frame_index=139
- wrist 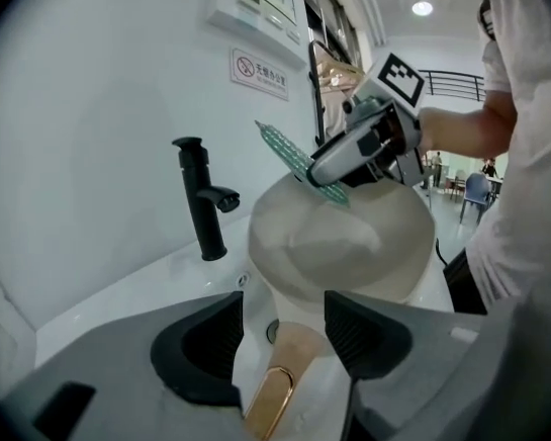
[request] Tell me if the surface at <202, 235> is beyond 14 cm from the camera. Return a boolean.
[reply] True
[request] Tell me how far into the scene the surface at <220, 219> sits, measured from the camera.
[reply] Somewhere near 35.8 cm.
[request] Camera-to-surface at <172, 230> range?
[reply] It's 27.8 cm away.
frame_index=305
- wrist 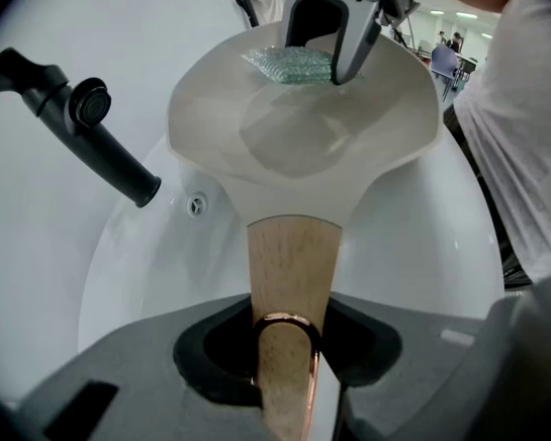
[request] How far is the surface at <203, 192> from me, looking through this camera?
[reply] The depth is 17.0 cm.
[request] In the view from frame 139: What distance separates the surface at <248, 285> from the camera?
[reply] Depth: 23.5 cm.
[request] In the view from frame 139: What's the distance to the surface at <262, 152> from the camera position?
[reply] I'd say 42.8 cm.
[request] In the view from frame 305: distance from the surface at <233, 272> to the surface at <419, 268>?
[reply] Around 19.5 cm, point to point.
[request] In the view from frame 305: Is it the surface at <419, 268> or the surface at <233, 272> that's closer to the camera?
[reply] The surface at <419, 268>, I think.
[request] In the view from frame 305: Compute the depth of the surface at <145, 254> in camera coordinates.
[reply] Estimated at 13.3 cm.
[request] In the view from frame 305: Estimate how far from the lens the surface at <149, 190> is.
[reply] Roughly 14.8 cm from the viewpoint.
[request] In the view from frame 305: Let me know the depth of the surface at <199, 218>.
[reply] 16.5 cm from the camera.
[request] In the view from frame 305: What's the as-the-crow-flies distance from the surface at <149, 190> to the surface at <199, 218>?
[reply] Looks like 7.0 cm.
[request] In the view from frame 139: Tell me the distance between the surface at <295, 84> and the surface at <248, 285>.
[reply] I get 69.3 cm.
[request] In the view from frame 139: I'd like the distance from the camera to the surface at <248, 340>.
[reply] Close to 20.1 cm.
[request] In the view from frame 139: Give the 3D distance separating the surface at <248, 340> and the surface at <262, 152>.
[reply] Just about 44.8 cm.
